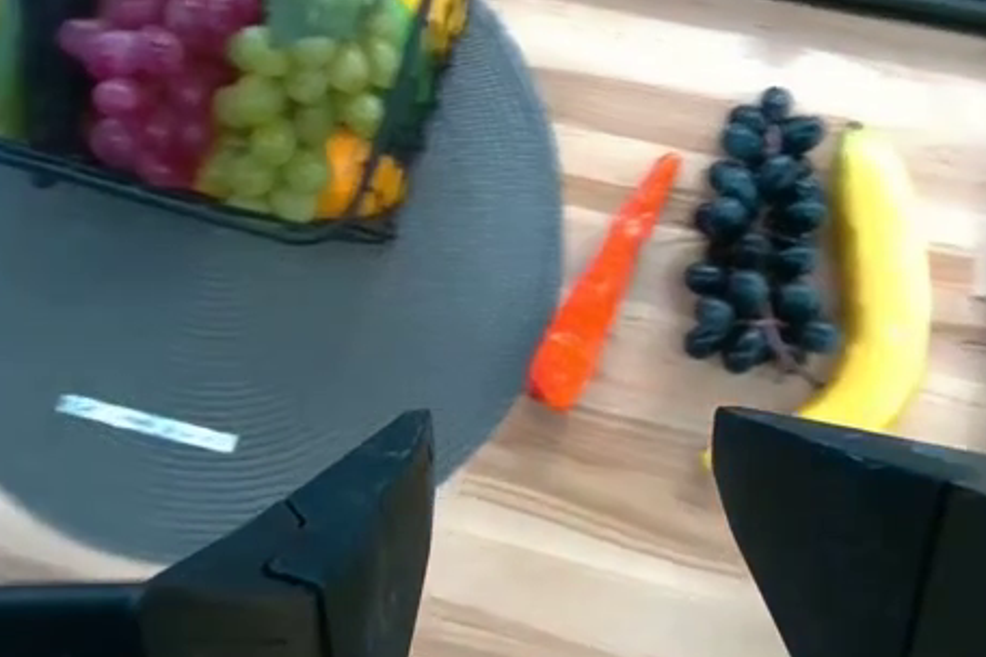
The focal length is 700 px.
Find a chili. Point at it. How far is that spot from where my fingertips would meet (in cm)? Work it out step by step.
Where the fingertips would meet: pixel (582, 436), depth: about 10.9 cm
Chili: pixel (597, 282), depth: about 35.2 cm
Forward = object depth - fingertip depth = 35.2 - 10.9 = 24.3 cm
Right of the fingertips: about 3.1 cm
Down from the fingertips: about -3.6 cm
Straight-line distance = sqrt(forward^2 + right^2 + down^2) = sqrt(24.3^2 + 3.1^2 + (-3.6)^2) = 24.8 cm
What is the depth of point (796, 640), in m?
0.083
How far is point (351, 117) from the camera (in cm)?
29.0
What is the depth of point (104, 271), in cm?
38.8
